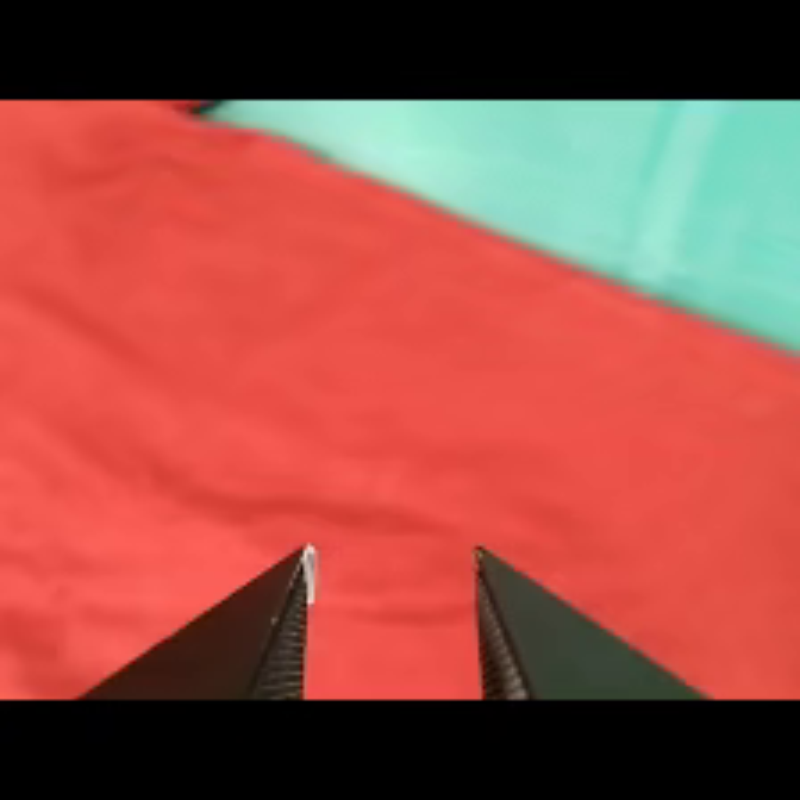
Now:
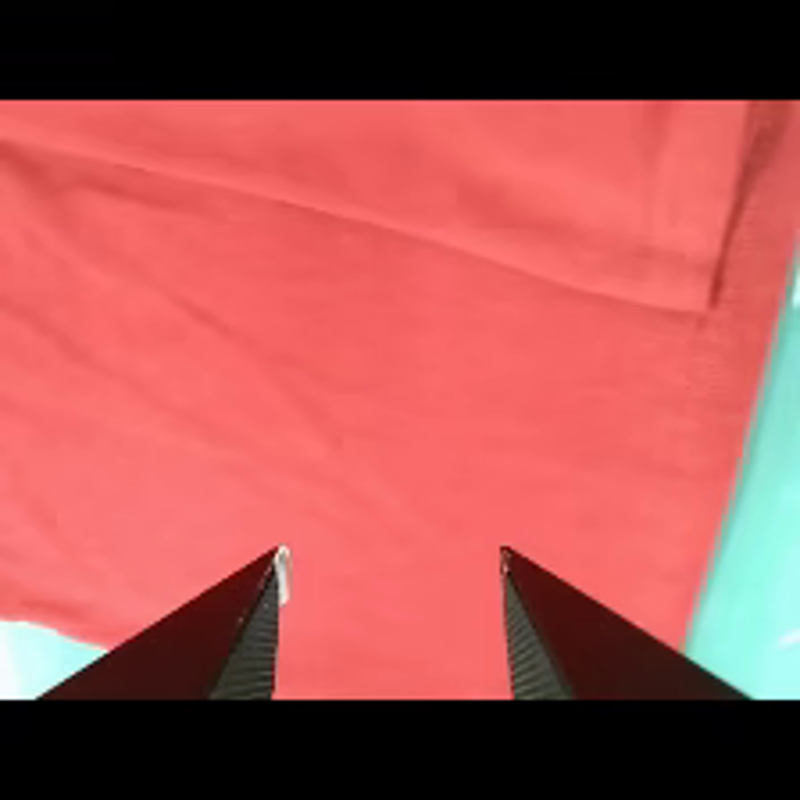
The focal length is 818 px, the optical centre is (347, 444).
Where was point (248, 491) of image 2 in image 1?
out of view
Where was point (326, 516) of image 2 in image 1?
out of view
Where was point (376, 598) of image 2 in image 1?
out of view
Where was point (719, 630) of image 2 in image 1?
out of view
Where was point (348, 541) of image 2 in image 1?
out of view
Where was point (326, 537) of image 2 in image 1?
out of view
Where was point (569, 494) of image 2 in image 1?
out of view
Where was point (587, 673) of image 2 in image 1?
on the gripper
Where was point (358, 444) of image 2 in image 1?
out of view
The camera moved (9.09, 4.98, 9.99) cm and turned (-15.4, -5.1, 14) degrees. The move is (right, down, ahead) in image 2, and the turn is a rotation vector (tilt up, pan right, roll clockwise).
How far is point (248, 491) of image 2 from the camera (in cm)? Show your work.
Match in image 1: out of view, so can't triangulate
Depth ~ 33.9 cm
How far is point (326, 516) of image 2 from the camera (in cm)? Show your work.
Match in image 1: out of view, so can't triangulate
Depth ~ 33.2 cm
